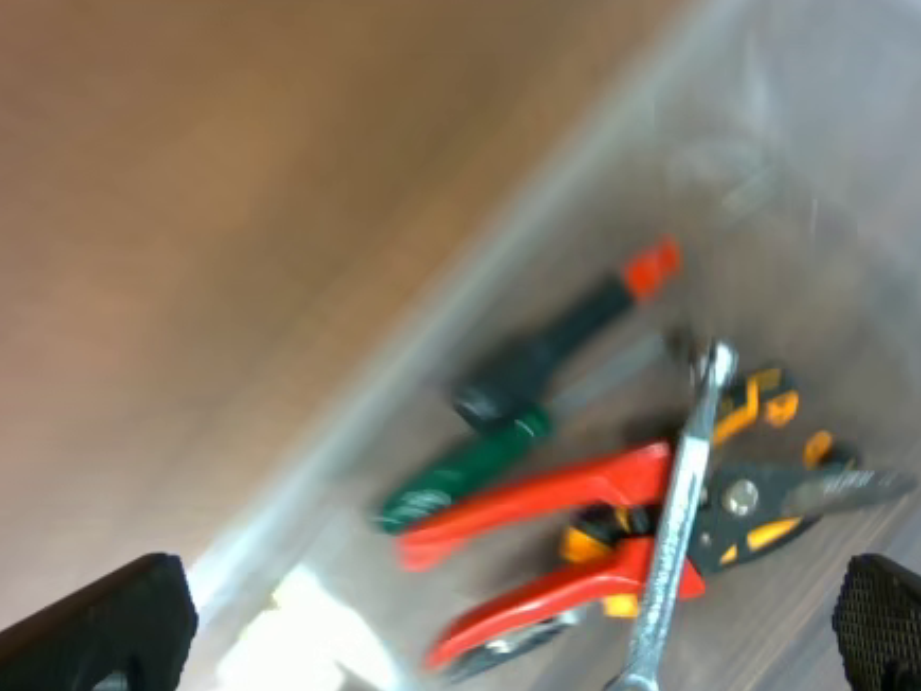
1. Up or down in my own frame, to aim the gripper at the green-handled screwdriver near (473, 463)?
You'd move down.
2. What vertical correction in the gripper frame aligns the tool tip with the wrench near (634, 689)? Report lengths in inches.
Move the gripper 6.0 inches down.
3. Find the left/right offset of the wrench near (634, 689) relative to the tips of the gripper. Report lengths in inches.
Looks like 1.7 inches right.
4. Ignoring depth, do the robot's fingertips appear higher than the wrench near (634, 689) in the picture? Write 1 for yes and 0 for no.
1.
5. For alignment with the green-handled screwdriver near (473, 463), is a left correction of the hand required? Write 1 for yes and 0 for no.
1
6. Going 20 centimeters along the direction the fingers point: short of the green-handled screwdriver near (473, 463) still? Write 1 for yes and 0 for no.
0
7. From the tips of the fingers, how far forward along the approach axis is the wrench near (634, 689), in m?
Still 0.099 meters.
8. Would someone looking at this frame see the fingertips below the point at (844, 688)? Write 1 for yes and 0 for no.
0.
